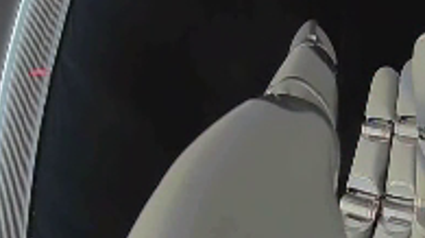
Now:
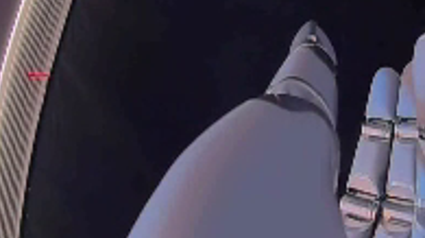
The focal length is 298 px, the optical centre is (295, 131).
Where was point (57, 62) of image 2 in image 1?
[59, 58]
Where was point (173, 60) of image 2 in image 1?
[176, 45]
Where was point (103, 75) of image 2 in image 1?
[106, 67]
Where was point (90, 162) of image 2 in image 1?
[96, 154]
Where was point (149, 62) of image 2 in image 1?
[152, 49]
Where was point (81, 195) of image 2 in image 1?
[88, 187]
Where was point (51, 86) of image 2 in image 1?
[54, 83]
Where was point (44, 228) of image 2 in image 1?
[52, 224]
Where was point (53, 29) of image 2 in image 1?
[54, 26]
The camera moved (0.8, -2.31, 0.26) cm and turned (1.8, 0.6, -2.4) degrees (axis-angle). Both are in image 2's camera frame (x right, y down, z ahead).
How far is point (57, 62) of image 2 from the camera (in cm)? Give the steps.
In image 1: (59, 58)
Lens distortion: too large to triangulate
Depth ≈ 114.3 cm
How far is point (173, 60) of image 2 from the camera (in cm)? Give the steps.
In image 1: (176, 45)
Lens distortion: too large to triangulate
Depth ≈ 84.4 cm
